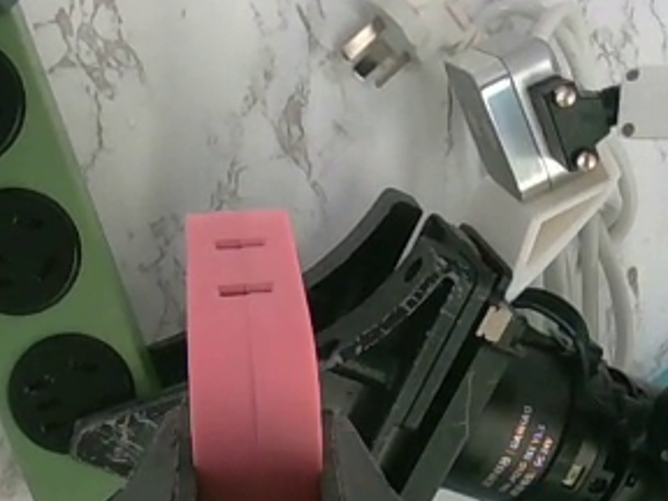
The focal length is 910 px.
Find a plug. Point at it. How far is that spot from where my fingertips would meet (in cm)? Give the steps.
Where the fingertips would meet: at (268, 439), depth ≈ 14.9 cm
Plug: at (420, 22), depth ≈ 32.6 cm
Forward = object depth - fingertip depth = 32.6 - 14.9 = 17.7 cm
Right of the fingertips ≈ 5.3 cm
Down from the fingertips ≈ -12.8 cm
Distance = sqrt(forward^2 + right^2 + down^2) = sqrt(17.7^2 + 5.3^2 + (-12.8)^2) = 22.5 cm
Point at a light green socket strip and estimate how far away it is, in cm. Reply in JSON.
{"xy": [40, 161], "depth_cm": 26.2}
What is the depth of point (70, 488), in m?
0.280
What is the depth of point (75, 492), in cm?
28.0
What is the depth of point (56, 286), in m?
0.265
